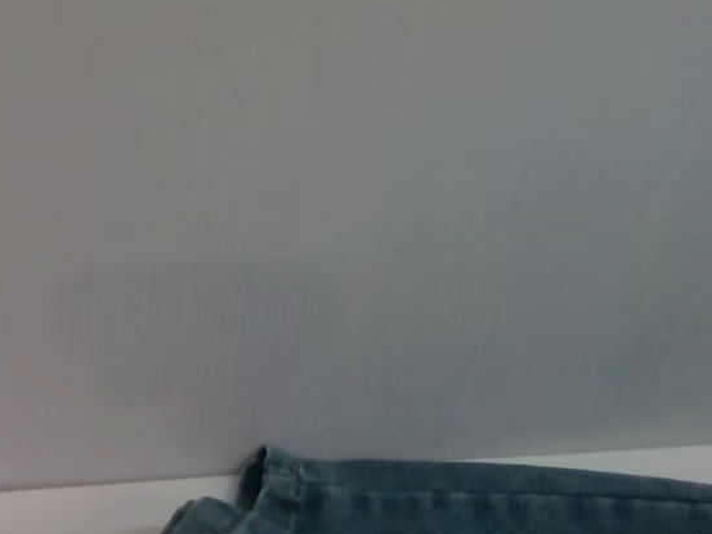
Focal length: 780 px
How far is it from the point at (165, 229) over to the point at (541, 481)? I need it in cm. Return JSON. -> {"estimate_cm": 22.7}
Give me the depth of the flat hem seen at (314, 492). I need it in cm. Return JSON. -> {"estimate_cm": 34.9}
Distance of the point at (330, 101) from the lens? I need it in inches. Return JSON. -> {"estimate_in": 9.3}
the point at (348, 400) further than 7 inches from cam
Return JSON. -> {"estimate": true}
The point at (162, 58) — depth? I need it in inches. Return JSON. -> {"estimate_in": 8.5}
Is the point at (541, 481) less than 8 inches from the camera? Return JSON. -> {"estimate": false}
